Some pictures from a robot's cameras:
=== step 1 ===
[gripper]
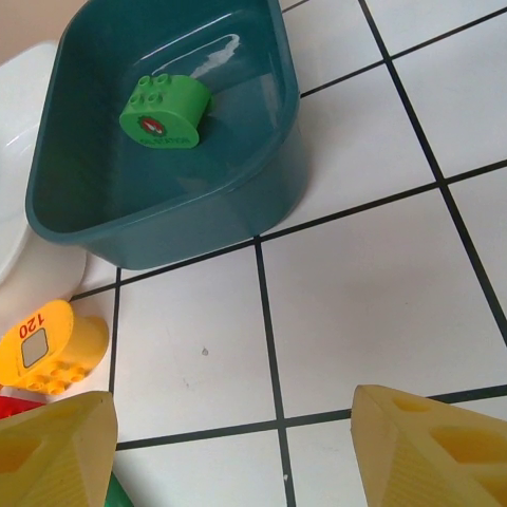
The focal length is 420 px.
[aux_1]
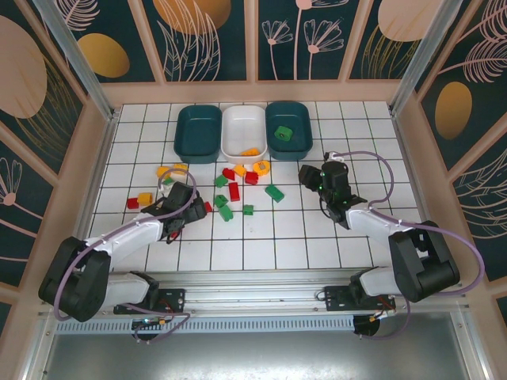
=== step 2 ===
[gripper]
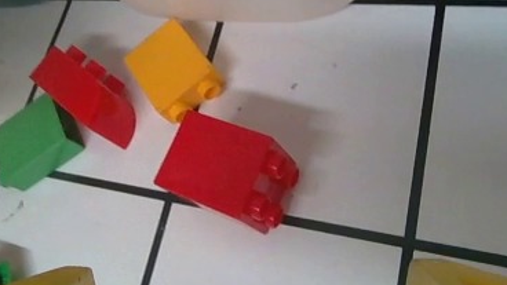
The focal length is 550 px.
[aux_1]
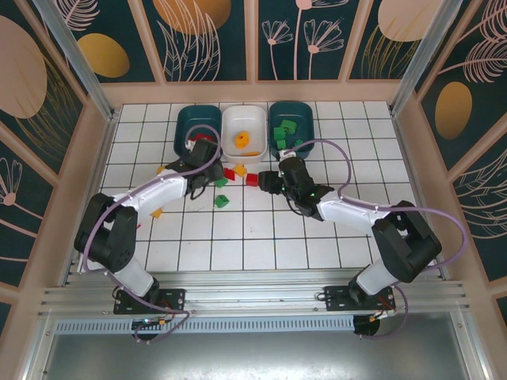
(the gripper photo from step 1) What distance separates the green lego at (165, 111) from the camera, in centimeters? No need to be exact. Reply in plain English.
Roughly 27 centimetres from the viewpoint.

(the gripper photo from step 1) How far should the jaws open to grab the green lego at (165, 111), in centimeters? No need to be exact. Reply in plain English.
It measures about 5 centimetres.

